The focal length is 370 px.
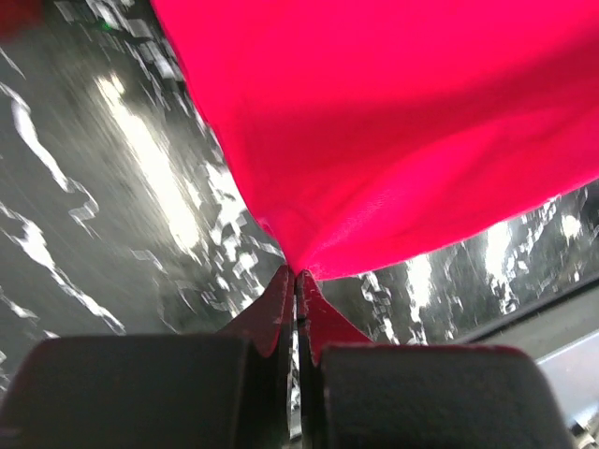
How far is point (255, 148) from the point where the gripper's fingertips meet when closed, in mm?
100

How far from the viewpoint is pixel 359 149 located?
0.231m

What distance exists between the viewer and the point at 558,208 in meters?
0.384

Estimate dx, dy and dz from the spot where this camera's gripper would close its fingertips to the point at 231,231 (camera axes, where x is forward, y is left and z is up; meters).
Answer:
(0.117, 0.049, 0.017)

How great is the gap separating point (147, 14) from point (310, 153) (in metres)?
0.113

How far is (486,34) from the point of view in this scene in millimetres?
223

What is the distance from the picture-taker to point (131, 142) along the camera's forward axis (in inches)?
8.37

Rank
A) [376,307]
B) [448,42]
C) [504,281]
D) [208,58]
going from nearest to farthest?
1. [208,58]
2. [448,42]
3. [376,307]
4. [504,281]

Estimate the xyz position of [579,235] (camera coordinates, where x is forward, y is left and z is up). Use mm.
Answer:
(426, -329, -9)

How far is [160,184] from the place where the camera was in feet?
0.759

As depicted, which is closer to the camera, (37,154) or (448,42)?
(37,154)

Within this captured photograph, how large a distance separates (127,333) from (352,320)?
25.1 centimetres

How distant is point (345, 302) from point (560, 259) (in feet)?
0.951

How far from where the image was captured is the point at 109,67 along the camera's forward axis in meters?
0.190

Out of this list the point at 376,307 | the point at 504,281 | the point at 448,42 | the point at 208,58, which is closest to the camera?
the point at 208,58

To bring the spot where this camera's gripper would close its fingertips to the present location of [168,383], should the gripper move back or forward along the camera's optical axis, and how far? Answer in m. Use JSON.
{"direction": "back", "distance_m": 0.116}

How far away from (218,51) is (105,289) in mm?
178

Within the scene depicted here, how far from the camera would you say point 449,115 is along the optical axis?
9.21 inches

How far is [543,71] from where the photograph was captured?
0.779 ft

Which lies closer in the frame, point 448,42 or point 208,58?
point 208,58

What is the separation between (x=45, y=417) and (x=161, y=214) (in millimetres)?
226

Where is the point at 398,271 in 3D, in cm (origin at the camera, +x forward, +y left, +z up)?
(35.1, -9.4, -4.2)

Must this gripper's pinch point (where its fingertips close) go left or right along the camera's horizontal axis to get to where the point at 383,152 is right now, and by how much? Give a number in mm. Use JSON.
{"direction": "right", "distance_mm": 54}

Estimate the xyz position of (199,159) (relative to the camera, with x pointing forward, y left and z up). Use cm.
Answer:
(23.1, 6.4, 4.3)

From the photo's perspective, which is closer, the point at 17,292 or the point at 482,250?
the point at 17,292

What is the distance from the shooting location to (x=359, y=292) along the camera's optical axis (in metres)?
0.349

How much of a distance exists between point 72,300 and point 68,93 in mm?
142
